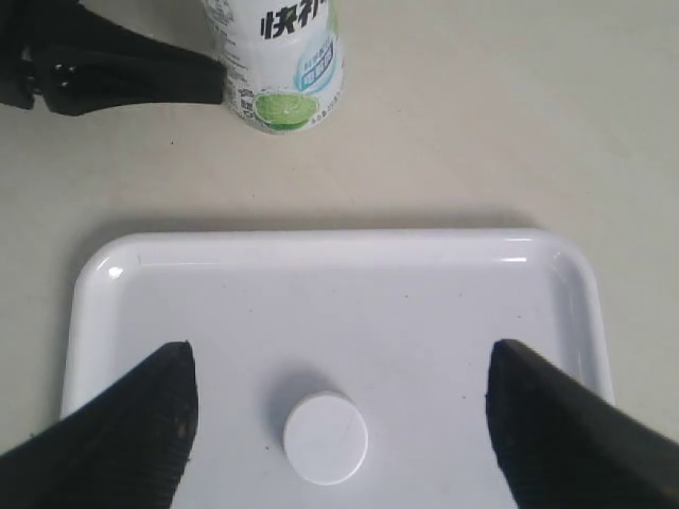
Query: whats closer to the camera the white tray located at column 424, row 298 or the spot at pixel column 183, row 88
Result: The spot at pixel column 183, row 88.
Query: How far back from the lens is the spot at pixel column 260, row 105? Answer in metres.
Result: Approximately 0.264 metres.
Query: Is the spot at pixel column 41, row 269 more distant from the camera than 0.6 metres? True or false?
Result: False.
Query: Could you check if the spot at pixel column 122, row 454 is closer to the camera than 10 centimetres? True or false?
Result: True.
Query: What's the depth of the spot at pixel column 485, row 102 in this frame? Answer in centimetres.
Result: Approximately 30.5 centimetres.
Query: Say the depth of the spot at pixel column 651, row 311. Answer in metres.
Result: Approximately 0.274 metres.
